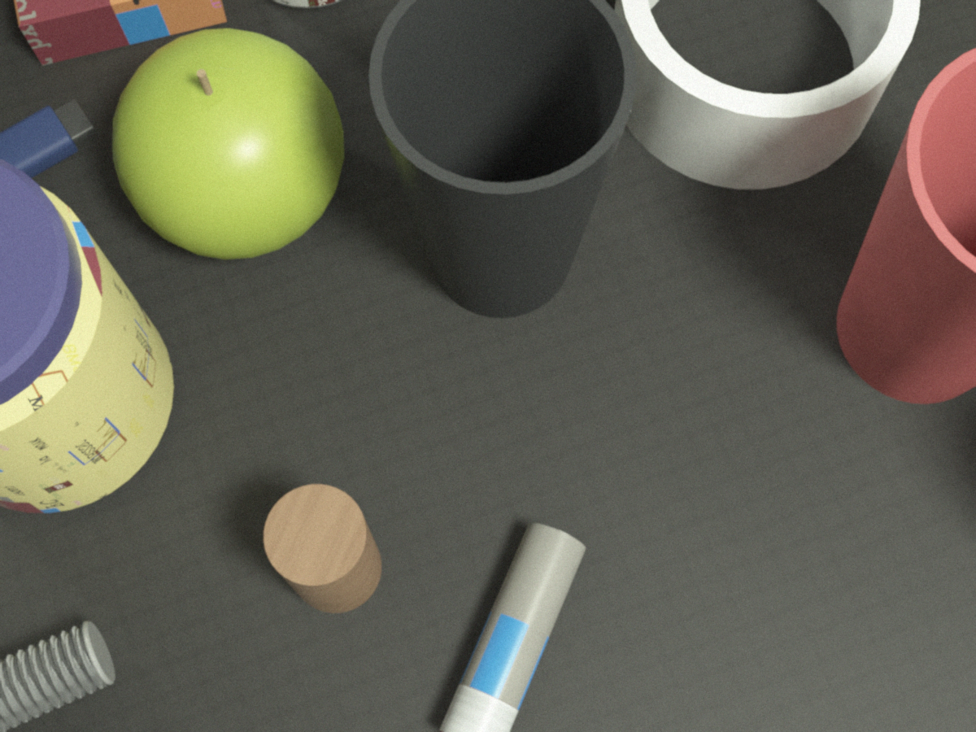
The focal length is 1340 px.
how far the plug at column 45, row 137 from the cylinder at column 323, row 547
Answer in a sentence.
Answer:
The distance from the plug at column 45, row 137 to the cylinder at column 323, row 547 is 18.0 cm.
The cylinder at column 323, row 547 is how far from the camera? Answer in a sentence.
Answer:
The depth at the cylinder at column 323, row 547 is 35.3 cm.
What is the depth value of the spot at column 272, row 338? Answer in a sentence.
Answer:
The z-distance from the camera to the spot at column 272, row 338 is 42.5 cm.
Distance of the spot at column 445, row 179 relative to the spot at column 272, row 338? Answer in a sentence.
Answer:
The actual distance between the spot at column 272, row 338 and the spot at column 445, row 179 is close to 12.5 cm.
What's the range from the camera to the spot at column 823, row 168? Answer in a sentence.
Answer:
The photo places the spot at column 823, row 168 at a depth of 44.2 cm.
As seen in the photo, which lies farther from the camera: the spot at column 80, row 306 or the plug at column 45, row 137? Answer in a sentence.
Answer:
As for the spot at column 80, row 306 and the plug at column 45, row 137, the farther away is the plug at column 45, row 137.
In terms of depth, which comes first from the camera: the spot at column 445, row 179 or the spot at column 220, row 215? Answer in a sentence.
Answer:
Out of the spot at column 445, row 179 and the spot at column 220, row 215, closest to the camera is the spot at column 445, row 179.
